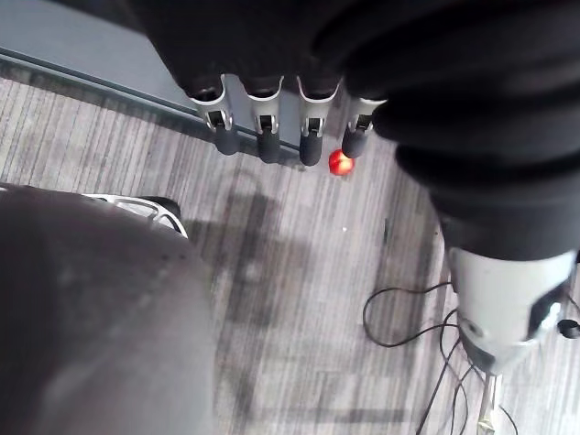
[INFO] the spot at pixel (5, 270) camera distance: 10.3 cm.
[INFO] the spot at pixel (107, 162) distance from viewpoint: 52.6 cm.
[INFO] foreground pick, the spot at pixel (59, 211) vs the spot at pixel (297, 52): The spot at pixel (297, 52).
